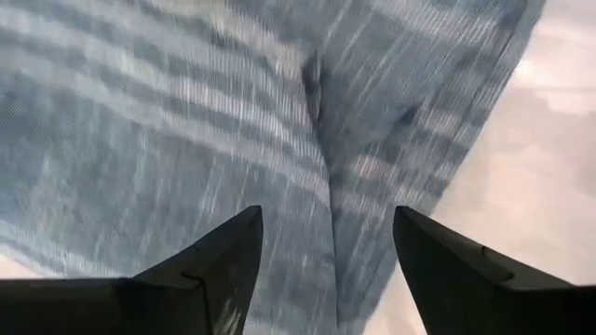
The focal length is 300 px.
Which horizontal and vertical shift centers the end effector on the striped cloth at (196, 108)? Move 6.0 cm to the left and 3.2 cm up to align with the striped cloth at (196, 108).
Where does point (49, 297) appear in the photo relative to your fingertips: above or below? Point (49, 297) appears below the fingertips in the photo.
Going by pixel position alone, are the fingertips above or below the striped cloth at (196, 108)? In the image, the fingertips are below the striped cloth at (196, 108).
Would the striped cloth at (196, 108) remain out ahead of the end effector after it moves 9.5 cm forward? Nope
